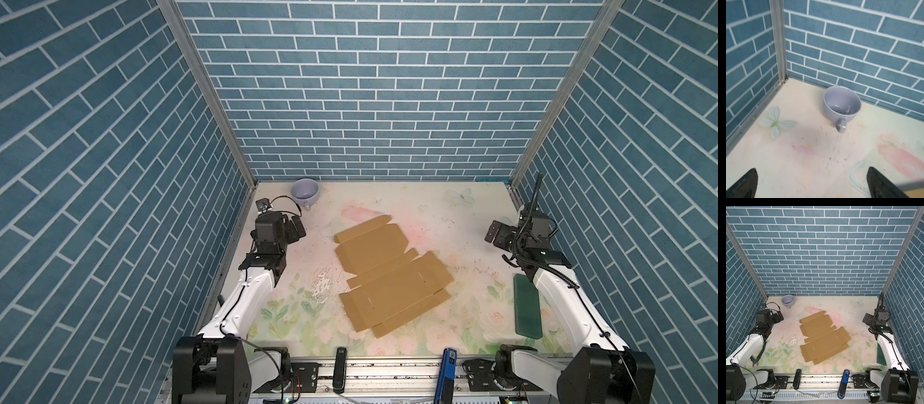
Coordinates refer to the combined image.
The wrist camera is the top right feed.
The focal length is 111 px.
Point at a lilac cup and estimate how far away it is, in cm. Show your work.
Location: (841, 103)
Edge pixels: (828, 119), (850, 89)
Size in the image = √((850 - 828)² + (119 - 89)²) = 37 px
True size ≈ 12.4 cm
Depth = focal length · true size / size in the image = 111 · 12.4 / 37 = 37.2 cm
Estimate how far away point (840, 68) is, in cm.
44.2
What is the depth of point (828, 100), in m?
0.40
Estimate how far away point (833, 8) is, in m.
0.33
